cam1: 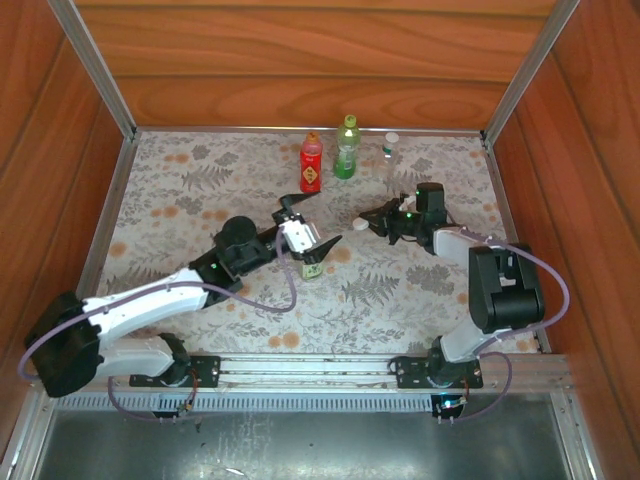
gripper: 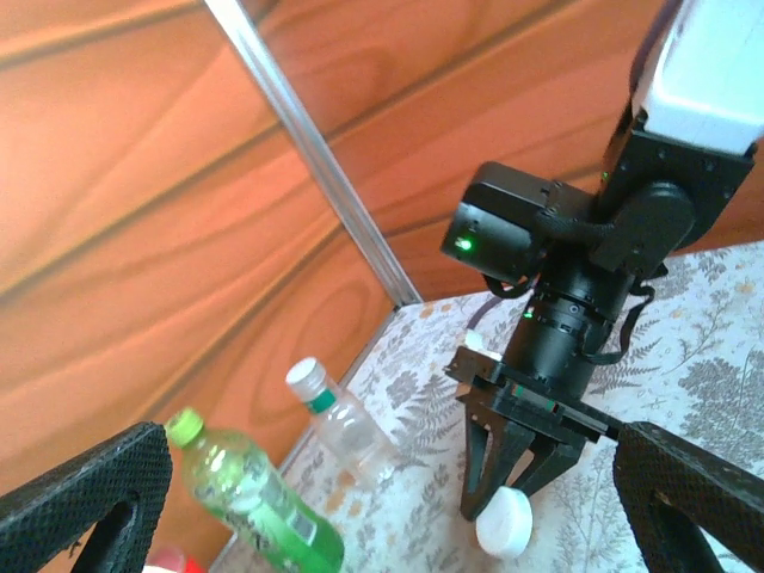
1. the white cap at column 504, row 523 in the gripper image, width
Around 3.1 centimetres
